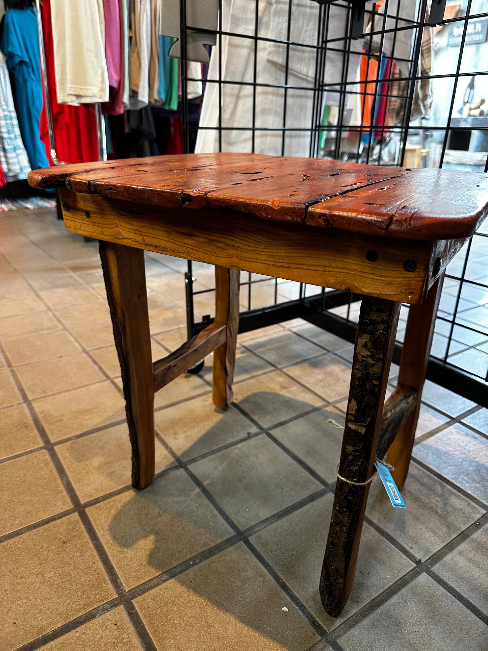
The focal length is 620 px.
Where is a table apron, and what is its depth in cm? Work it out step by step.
Position in the image: (267, 247)
Edges: (66, 214), (440, 273)
Span in pixels = √((440 - 66)² + (273 - 214)²) = 379 px
Physical span ≈ 42.1 cm
Distance = focal length × physical span / span in pixels = 620 × 42.1 / 379 = 68.9 cm
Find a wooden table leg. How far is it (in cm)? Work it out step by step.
Position in the image: (359, 448)
Edges: (330, 615), (382, 299)
Span in pixels = √((382 - 330)² + (615 - 299)²) = 320 px
Physical span ≈ 38.2 cm
Distance = focal length × physical span / span in pixels = 620 × 38.2 / 320 = 74.0 cm
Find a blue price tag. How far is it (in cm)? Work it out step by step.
Position in the image: (390, 485)
Edges: (377, 461), (401, 508)
Span in pixels = √((401 - 377)² + (508 - 461)²) = 53 px
Physical span ≈ 6.5 cm
Distance = focal length × physical span / span in pixels = 620 × 6.5 / 53 = 76.0 cm
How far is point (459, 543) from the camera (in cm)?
94.2
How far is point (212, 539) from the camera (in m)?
0.938
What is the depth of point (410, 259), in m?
0.606
